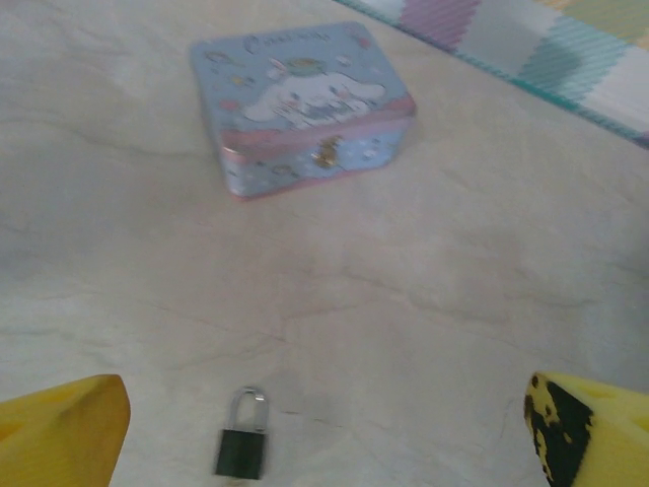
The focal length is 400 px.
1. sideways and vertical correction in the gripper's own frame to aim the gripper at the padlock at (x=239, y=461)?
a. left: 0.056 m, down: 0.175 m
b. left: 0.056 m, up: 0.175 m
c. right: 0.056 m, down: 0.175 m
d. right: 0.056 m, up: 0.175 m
a. left: 0.056 m, down: 0.175 m
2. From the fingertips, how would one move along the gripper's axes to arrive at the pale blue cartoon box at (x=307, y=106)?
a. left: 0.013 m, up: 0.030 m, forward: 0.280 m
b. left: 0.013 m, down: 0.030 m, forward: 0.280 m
a. left: 0.013 m, up: 0.030 m, forward: 0.280 m
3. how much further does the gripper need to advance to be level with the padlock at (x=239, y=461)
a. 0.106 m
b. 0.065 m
a. 0.106 m
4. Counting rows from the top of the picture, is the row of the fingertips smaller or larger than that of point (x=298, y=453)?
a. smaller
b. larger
a. smaller
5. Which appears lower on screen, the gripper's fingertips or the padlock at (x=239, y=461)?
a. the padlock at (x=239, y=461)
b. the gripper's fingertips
a. the padlock at (x=239, y=461)
